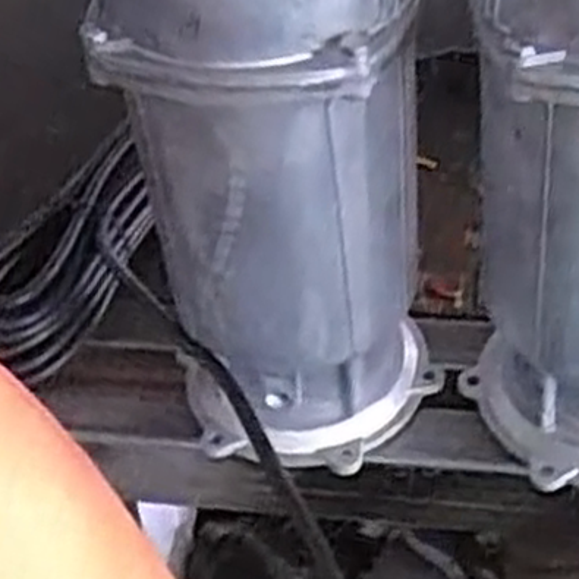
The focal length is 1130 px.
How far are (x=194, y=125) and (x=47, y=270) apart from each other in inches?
10.98

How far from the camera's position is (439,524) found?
599 mm

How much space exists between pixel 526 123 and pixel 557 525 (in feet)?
0.810

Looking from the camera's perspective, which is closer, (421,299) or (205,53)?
(205,53)

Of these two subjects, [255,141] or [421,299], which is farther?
[421,299]

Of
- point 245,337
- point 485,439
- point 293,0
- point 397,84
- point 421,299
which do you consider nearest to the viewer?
point 293,0

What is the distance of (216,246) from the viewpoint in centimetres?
47.5

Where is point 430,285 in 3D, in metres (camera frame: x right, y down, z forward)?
(0.082, -0.003, 0.657)

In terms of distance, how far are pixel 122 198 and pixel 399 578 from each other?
258mm

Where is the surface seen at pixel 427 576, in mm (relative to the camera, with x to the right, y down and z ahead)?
(75, 155, 624)

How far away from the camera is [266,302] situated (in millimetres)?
486

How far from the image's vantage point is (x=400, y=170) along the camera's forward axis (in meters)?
0.477

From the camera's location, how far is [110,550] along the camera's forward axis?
1.035 feet

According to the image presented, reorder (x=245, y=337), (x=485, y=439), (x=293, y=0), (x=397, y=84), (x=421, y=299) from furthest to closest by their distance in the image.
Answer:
(x=421, y=299), (x=485, y=439), (x=245, y=337), (x=397, y=84), (x=293, y=0)

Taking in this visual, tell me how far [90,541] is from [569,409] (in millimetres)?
291

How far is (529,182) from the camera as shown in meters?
0.437

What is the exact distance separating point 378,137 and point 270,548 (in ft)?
0.918

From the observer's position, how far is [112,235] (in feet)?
2.114

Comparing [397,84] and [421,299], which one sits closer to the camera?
[397,84]

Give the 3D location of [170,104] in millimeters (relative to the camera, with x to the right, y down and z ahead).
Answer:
(-45, -70, 428)

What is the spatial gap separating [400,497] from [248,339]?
0.141 metres

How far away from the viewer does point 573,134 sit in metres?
0.405

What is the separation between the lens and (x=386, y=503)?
0.597 metres
